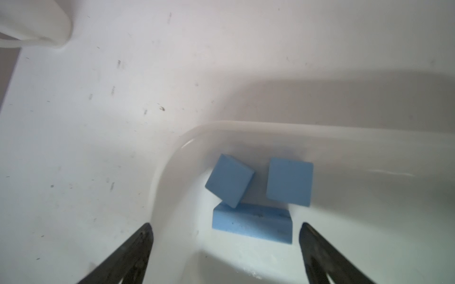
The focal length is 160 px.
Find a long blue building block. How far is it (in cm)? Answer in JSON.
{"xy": [256, 221], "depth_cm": 11.9}
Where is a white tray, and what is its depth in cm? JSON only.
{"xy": [381, 210], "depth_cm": 12.3}
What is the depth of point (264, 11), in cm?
17.0
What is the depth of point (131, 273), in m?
0.080
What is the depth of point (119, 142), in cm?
20.1
